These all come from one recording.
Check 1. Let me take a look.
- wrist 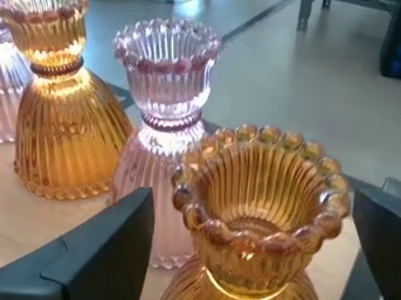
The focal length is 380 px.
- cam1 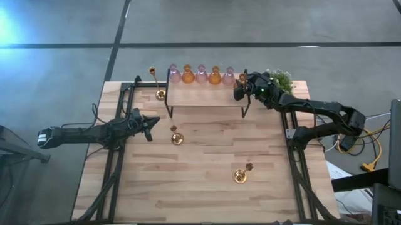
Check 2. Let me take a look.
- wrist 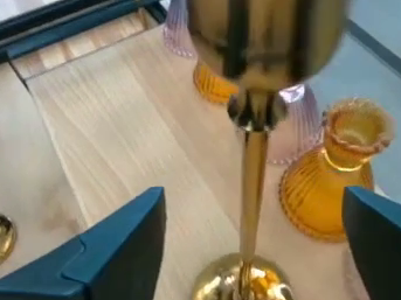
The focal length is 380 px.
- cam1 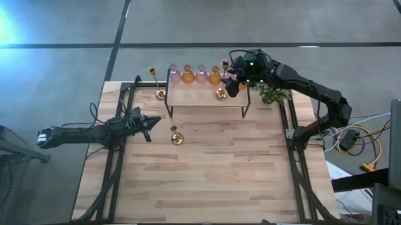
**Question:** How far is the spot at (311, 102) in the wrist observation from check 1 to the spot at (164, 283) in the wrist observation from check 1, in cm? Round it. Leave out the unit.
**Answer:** 201

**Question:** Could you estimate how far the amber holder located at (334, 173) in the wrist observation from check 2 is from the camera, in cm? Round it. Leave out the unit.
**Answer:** 23

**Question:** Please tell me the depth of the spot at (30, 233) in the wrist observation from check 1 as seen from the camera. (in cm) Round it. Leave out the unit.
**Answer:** 18

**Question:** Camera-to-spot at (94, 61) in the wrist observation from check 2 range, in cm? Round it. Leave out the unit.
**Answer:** 37

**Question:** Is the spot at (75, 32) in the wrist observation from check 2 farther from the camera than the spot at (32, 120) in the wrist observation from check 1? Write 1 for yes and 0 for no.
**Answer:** 1

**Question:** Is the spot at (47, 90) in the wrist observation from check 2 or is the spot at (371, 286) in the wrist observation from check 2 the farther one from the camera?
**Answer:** spot at (47, 90) in the wrist observation from check 2

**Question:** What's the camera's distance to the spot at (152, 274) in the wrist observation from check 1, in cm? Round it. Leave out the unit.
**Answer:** 17

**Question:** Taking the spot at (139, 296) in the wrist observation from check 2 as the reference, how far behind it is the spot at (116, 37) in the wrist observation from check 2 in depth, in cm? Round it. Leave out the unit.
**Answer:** 52

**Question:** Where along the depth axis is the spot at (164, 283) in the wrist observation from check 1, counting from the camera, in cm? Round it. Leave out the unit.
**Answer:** 16

